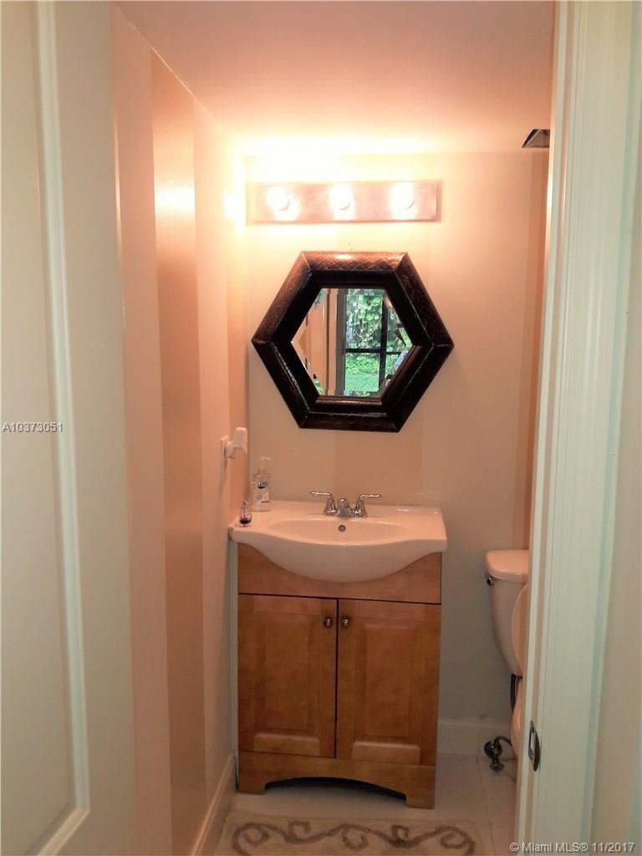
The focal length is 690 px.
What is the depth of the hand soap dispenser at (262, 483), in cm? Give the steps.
Endpoints: (261, 457), (261, 510)
Actual size ≈ 17.4 cm
Size in the image = 510 - 457 = 53 px
Distance = focal length × actual size / size in the image = 690 × 17.4 / 53 = 226.5 cm
